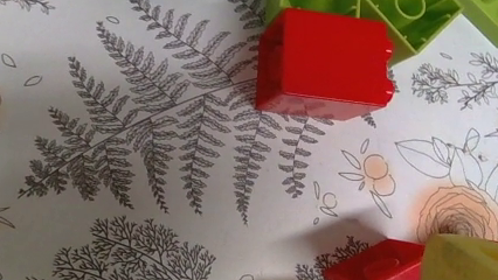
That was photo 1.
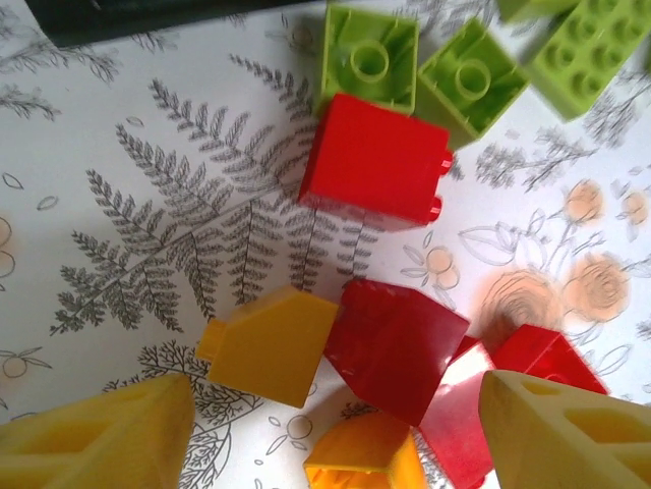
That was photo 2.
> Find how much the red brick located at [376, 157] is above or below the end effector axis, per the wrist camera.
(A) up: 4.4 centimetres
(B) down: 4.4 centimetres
(A)
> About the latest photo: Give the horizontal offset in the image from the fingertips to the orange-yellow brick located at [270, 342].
left: 1.8 centimetres
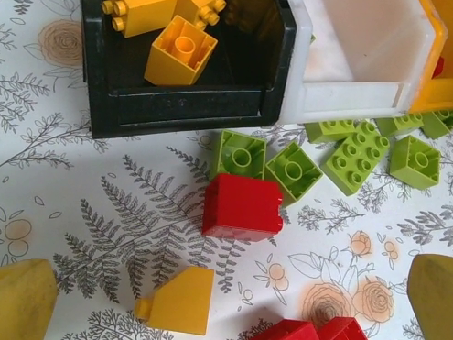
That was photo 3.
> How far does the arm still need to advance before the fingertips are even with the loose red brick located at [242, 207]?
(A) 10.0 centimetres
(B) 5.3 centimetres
(A)
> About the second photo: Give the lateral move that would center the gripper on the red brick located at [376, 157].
right: 1.2 centimetres
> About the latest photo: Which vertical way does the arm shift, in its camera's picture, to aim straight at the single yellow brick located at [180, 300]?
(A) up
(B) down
(B)
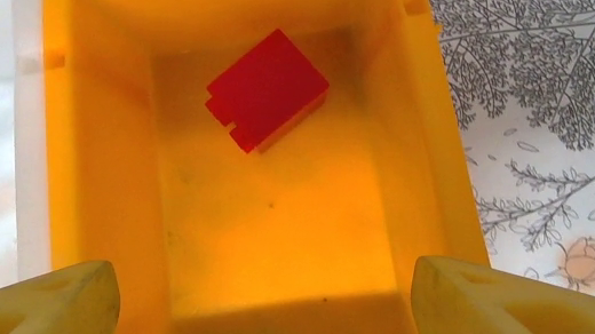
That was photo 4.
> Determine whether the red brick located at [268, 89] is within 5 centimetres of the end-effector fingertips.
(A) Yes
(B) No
(B)
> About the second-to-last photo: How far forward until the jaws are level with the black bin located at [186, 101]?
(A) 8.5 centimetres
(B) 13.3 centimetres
(B)
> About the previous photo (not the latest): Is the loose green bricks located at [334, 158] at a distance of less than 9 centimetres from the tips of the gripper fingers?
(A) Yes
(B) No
(B)
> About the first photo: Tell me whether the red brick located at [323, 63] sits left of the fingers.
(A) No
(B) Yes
(A)
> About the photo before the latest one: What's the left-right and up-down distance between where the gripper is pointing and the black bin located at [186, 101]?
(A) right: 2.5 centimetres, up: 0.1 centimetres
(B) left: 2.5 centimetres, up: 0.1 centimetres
(B)
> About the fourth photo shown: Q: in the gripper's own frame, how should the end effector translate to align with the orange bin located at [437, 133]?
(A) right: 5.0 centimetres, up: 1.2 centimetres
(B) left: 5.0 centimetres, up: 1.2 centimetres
(A)
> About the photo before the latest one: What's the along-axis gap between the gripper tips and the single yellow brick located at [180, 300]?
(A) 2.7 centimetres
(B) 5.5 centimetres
(B)
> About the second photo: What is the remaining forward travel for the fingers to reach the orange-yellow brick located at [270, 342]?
1.9 centimetres
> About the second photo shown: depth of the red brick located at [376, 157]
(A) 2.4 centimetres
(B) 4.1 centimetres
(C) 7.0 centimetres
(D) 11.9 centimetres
(D)
